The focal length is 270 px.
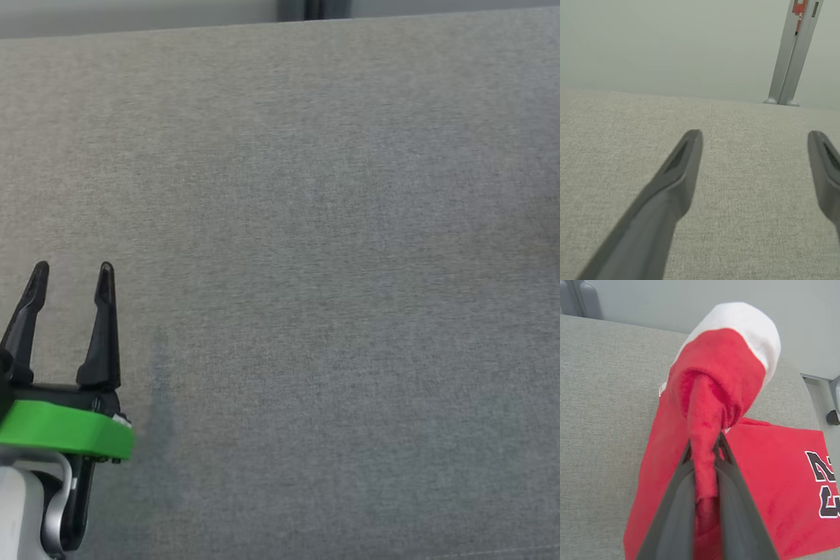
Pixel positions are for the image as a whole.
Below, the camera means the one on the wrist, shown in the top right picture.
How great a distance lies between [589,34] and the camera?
0.646m

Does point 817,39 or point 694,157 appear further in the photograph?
point 817,39

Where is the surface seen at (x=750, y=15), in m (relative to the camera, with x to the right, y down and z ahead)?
(0.118, -0.295, 0.591)

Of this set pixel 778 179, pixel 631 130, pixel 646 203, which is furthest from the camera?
pixel 631 130

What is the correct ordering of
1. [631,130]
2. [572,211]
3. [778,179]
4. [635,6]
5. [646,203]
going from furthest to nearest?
[635,6] > [631,130] > [778,179] > [572,211] > [646,203]

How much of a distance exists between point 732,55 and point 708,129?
39.3cm

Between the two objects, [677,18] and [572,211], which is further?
[677,18]

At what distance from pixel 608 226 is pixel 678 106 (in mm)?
199

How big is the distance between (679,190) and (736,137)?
0.234m

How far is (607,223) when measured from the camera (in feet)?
0.696

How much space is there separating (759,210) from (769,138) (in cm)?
11.4

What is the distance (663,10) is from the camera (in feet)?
1.974

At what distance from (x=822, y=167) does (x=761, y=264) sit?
5.25 inches

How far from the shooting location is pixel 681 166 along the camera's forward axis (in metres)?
0.087

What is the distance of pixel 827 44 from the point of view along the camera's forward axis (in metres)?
0.615

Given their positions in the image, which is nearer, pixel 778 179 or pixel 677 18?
pixel 778 179

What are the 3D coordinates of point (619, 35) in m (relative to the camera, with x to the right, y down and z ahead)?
(-0.188, -0.249, 0.642)

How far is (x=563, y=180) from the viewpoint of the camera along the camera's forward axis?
9.70 inches

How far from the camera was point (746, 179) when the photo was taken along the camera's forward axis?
0.253 meters

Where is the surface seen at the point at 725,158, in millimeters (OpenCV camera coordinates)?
(28, 18, 277)

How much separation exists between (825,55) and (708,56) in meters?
0.304

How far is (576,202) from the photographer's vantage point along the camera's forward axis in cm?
22.7

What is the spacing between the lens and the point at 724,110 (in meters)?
0.376
